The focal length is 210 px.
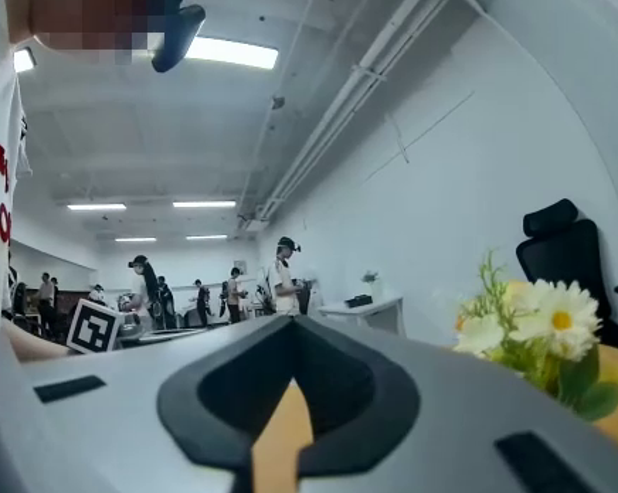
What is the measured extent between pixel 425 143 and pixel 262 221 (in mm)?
4371

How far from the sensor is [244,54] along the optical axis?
1.200m

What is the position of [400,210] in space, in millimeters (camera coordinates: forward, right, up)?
(2043, 921, 342)

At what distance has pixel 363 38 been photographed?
1.749 meters

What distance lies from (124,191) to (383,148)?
522.9 centimetres

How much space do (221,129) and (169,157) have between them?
1.223m

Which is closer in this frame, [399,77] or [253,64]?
[253,64]

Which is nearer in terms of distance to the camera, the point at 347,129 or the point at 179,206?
the point at 347,129

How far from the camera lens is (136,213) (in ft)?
14.971

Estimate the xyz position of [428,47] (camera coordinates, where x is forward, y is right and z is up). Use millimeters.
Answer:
(1310, 1159, 1763)

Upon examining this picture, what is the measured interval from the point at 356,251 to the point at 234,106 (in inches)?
105.07

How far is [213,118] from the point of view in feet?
8.686

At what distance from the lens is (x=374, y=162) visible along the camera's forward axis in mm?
2260

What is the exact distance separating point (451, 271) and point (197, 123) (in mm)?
3709

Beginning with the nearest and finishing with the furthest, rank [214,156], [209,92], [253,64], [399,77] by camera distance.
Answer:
[253,64], [399,77], [209,92], [214,156]

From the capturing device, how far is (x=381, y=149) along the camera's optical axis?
6.980ft

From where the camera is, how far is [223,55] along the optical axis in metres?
1.167

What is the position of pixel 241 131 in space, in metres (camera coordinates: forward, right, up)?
(3.043, -1.100, 1.869)

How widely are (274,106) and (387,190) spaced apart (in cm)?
147.1

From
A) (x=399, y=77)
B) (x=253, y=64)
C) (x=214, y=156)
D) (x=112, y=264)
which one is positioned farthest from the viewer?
(x=112, y=264)

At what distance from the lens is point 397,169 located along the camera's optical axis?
78.23 inches

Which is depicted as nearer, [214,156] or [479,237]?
[479,237]

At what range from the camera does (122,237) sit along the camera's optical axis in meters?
4.873
